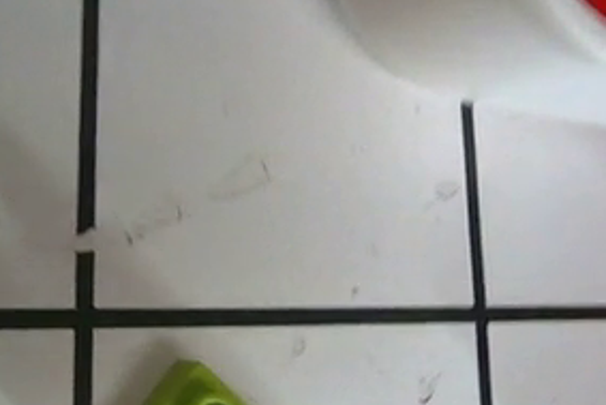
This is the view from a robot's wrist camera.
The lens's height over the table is 16.1 centimetres.
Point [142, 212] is 0.0 centimetres above the table.
